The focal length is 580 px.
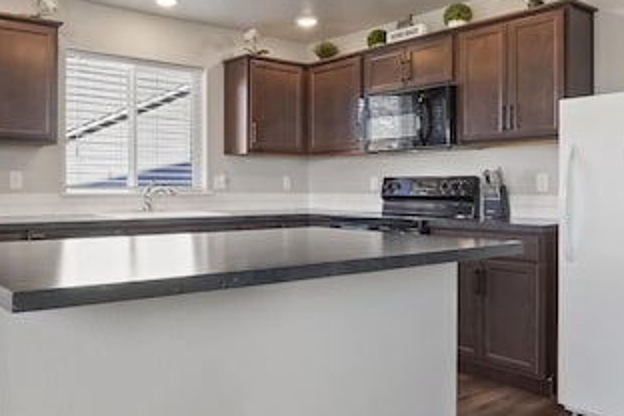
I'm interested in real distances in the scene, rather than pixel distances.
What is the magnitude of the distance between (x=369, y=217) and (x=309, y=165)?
142 cm

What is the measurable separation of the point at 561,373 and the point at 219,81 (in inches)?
129

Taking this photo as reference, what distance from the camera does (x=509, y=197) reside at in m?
4.30

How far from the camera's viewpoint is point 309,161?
224 inches

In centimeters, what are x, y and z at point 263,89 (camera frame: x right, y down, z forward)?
(-44, -101, 491)

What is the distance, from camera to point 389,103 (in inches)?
181

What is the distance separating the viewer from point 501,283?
148 inches

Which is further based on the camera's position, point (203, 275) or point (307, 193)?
point (307, 193)

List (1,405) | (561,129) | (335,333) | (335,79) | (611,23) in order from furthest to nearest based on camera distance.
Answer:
(335,79) → (611,23) → (561,129) → (335,333) → (1,405)

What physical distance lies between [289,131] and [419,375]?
3.10m

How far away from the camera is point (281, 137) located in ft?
16.6

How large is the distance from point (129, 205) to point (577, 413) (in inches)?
123

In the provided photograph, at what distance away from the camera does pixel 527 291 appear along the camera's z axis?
3.64m

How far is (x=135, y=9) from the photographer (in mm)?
4296

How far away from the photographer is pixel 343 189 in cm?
541

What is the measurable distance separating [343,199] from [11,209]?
113 inches

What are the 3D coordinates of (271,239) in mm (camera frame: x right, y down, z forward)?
(-167, 114, 2215)

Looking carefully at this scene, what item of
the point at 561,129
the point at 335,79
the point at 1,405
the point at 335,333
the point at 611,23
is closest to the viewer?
the point at 1,405

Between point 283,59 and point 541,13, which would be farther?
point 283,59

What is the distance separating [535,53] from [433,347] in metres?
2.21

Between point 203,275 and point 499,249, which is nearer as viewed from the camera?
point 203,275

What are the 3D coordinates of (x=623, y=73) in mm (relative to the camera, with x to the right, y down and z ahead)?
(1792, -812, 3863)

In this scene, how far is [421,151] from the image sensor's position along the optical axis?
15.4ft
